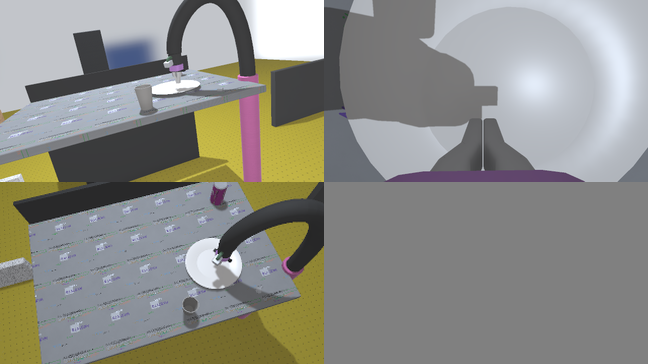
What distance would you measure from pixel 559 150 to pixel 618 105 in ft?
0.20

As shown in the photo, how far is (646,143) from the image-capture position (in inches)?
4.88

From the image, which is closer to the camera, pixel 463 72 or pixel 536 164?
pixel 463 72

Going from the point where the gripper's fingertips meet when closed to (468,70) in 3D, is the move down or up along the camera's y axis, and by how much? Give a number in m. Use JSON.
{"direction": "up", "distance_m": 0.044}

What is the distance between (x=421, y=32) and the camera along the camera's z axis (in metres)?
0.10

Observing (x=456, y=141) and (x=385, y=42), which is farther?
(x=456, y=141)

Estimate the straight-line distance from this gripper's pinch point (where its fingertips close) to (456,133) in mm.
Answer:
39

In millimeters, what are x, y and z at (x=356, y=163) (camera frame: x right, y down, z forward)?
(-125, 70, 139)

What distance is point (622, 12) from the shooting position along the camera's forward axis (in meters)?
0.10

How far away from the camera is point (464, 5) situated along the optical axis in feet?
0.33

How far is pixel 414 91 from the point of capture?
117mm

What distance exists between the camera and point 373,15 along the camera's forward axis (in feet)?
0.31

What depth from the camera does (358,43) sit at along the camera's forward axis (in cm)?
9.9

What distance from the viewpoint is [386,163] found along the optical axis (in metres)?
0.12

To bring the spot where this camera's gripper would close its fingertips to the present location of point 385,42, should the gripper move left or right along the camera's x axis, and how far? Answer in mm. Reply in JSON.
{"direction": "left", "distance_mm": 69}

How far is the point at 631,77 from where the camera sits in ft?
0.37

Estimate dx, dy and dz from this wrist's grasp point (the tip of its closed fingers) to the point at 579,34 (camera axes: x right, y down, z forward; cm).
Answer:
(7.4, -7.1, 1.0)

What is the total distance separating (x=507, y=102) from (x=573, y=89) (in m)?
0.06

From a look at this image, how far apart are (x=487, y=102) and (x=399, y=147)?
0.08 meters

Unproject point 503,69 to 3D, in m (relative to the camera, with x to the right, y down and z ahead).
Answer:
(0.014, -0.017, 0.116)

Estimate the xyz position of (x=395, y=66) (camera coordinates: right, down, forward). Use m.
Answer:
(-0.068, -0.018, 0.107)

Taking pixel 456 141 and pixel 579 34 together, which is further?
pixel 456 141

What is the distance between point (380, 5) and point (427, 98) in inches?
2.77

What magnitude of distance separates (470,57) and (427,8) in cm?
4.4

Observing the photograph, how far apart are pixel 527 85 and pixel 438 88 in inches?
2.89
